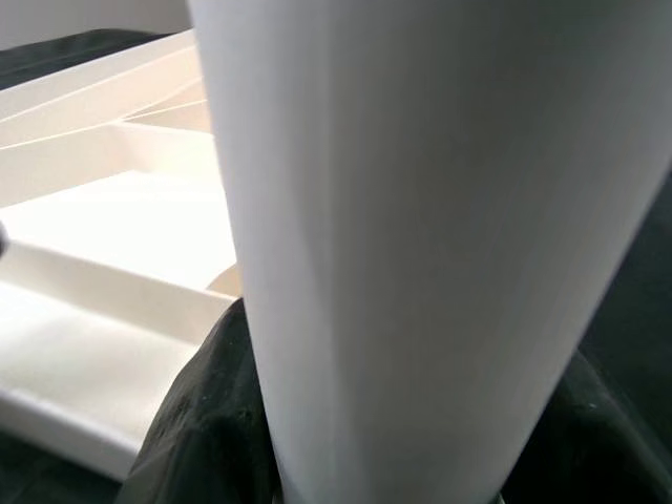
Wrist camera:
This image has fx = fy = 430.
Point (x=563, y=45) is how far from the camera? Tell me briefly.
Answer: Relative to the camera, point (x=563, y=45) sits at a depth of 4 centimeters.
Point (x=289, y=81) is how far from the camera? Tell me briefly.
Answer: Relative to the camera, point (x=289, y=81) sits at a depth of 4 centimeters.
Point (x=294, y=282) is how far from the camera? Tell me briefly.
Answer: Relative to the camera, point (x=294, y=282) sits at a depth of 6 centimeters.
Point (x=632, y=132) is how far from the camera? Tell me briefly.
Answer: Relative to the camera, point (x=632, y=132) sits at a depth of 4 centimeters.
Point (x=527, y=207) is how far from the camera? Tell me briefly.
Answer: Relative to the camera, point (x=527, y=207) sits at a depth of 5 centimeters.
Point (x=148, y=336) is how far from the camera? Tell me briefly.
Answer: Relative to the camera, point (x=148, y=336) sits at a depth of 17 centimeters.
